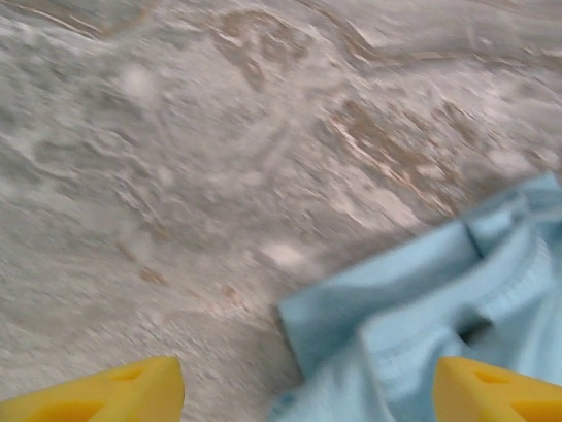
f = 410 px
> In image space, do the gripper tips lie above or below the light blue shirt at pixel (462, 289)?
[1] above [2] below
2
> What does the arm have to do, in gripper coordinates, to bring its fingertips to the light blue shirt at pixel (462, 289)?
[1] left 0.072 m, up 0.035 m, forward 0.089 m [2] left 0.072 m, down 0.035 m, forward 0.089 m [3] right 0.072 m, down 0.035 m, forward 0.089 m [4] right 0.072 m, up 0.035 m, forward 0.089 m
3
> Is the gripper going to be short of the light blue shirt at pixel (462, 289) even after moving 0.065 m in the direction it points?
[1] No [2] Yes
2
